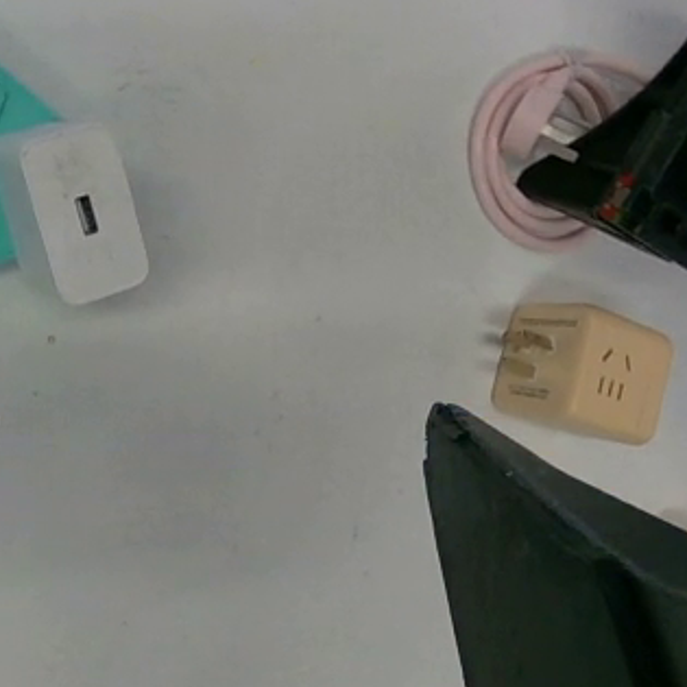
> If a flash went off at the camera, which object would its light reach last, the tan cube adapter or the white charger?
The tan cube adapter
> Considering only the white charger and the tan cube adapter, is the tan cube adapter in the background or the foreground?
The background
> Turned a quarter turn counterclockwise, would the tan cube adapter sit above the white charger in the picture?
Yes
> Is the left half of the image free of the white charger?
No
